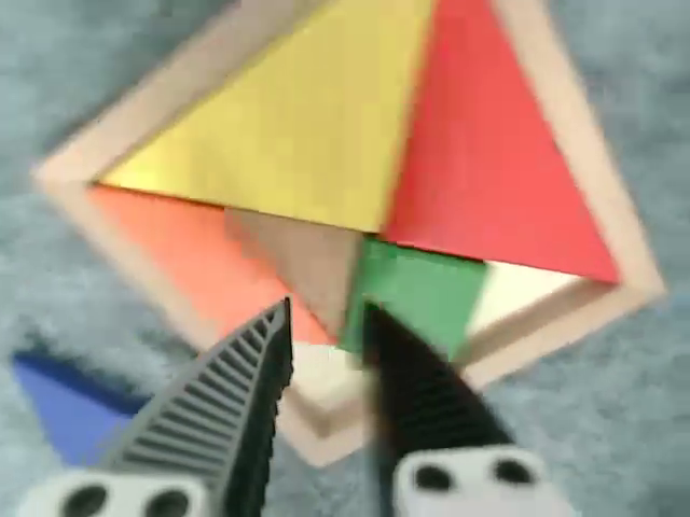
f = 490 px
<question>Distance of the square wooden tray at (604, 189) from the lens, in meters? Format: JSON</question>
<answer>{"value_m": 0.123}</answer>
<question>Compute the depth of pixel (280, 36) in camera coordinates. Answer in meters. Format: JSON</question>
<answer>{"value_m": 0.106}</answer>
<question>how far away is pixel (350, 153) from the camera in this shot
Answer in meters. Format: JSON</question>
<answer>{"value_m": 0.117}</answer>
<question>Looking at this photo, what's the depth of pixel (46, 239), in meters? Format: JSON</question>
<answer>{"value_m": 0.135}</answer>
